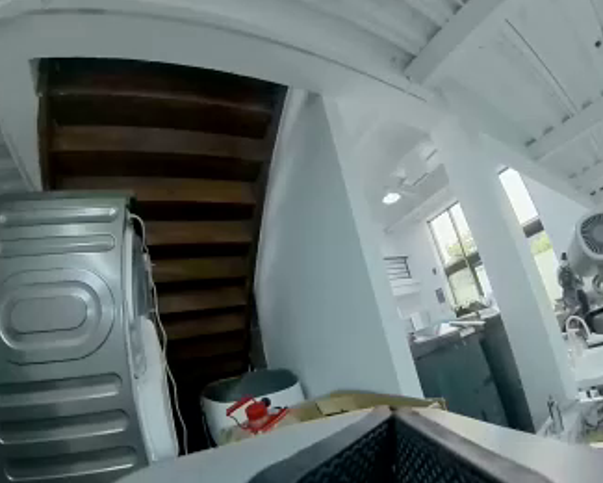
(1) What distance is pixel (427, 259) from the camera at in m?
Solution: approximately 4.40 m
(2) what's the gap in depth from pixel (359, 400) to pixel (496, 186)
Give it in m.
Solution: approximately 0.36 m
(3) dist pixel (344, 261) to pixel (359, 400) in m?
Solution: approximately 0.61 m
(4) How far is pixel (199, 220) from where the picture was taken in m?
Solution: approximately 1.89 m
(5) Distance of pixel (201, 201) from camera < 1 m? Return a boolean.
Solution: false
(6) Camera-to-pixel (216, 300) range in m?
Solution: approximately 2.17 m
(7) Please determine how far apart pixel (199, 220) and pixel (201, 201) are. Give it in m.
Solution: approximately 0.21 m
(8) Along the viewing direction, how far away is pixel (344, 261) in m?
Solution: approximately 1.23 m
